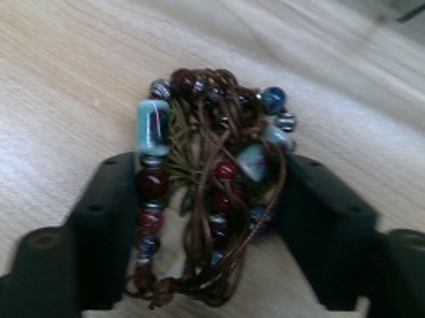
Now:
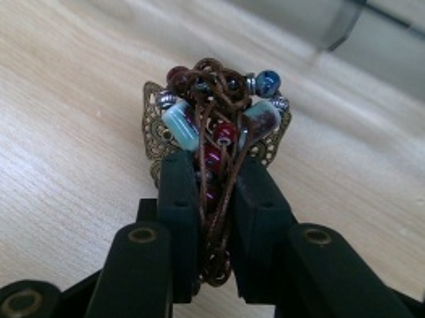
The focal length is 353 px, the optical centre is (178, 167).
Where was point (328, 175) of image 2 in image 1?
[389, 182]
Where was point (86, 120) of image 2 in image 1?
[81, 110]
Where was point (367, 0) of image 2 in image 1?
out of view
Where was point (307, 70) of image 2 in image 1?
[364, 47]
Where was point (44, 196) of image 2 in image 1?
[27, 207]
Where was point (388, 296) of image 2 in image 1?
on the gripper
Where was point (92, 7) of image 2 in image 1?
out of view
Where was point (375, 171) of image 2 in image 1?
out of view
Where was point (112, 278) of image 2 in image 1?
on the gripper
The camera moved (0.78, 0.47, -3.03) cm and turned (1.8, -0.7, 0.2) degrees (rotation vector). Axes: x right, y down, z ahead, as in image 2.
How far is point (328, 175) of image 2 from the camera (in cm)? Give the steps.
Match in image 1: (389, 182)
Lens distortion: small
With the camera's turn undone = (389, 182) rotated by (-1.8, 0.7, -0.2) degrees = (395, 193)
Parallax in x = 395 − 328 = 67 px
Pixels from centre = 395 − 178 = 217 px
Depth = (focal length × move right − pixels from centre × move ahead) ÷ parallax = (353 × 0.78 − 217 × (-3.03)) ÷ 67 = (275.34 − (-657.51)) ÷ 67 = 932.85 ÷ 67 = 13.9 cm
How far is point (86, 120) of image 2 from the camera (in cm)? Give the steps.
Match in image 1: (81, 110)
Lens distortion: small
With the camera's turn undone = (81, 110) rotated by (-1.8, 0.7, -0.2) degrees = (86, 122)
Parallax in y = 122 − 120 = 2 px, too small to triangulate
Depth by eye ≈ 14.1 cm
